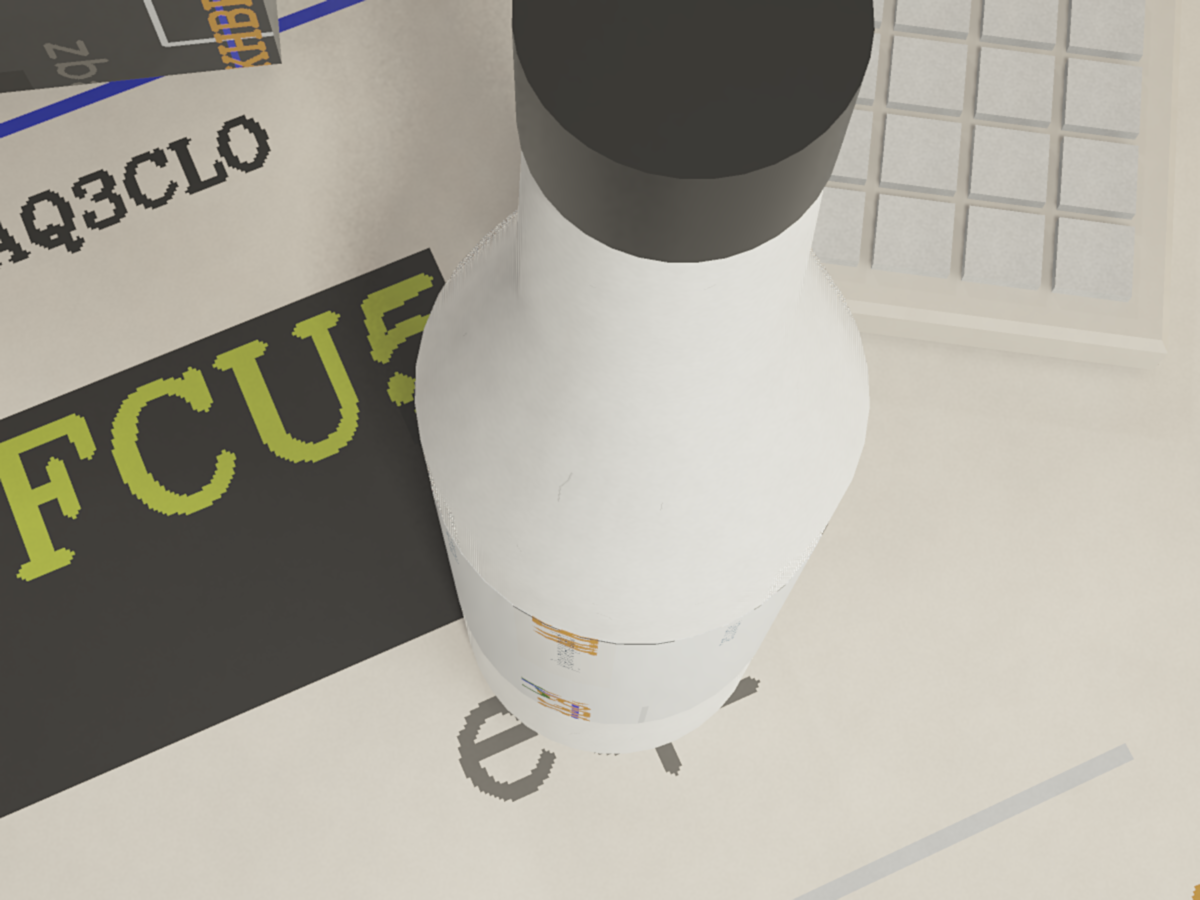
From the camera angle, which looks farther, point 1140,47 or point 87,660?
point 1140,47

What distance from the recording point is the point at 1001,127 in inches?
15.25

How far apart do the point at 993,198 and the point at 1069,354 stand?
0.04 meters

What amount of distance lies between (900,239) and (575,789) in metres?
0.13

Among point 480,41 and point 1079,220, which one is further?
point 480,41

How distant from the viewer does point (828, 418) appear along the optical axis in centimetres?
21.8

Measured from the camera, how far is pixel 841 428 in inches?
8.82

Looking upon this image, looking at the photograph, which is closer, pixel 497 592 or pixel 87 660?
pixel 497 592

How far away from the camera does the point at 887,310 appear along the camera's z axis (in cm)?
37.5

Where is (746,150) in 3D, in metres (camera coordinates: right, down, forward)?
(0.012, -0.024, 0.144)

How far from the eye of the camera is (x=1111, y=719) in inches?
14.34

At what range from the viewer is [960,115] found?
1.273 ft

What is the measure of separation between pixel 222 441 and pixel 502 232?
17.8cm

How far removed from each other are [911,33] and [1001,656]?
137mm

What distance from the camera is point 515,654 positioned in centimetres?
28.9

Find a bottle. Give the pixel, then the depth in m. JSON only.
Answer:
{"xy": [648, 359], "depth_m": 0.183}

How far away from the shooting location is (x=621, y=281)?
0.17 meters

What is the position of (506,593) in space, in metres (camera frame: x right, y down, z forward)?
(-0.013, 0.020, 0.248)
